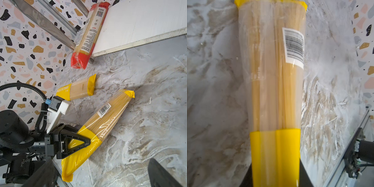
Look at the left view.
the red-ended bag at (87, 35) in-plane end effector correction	left: 1.7 in, up: 3.9 in
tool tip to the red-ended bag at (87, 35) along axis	16.7 in
